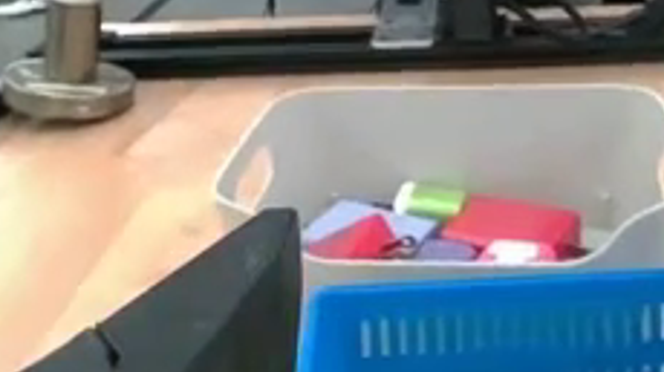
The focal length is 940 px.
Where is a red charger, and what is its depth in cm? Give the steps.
Pixel: (495, 220)
Opposite edges: (454, 216), (579, 236)
Size in the image = √((579 − 454)² + (236 − 216)²) = 127 px
Actual size ≈ 6.0 cm
Depth = focal length × actual size ÷ size in the image = 940 × 6.0 ÷ 127 = 44.4 cm
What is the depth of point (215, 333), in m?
0.07
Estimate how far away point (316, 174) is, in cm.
48.4
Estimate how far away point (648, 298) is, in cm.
34.5
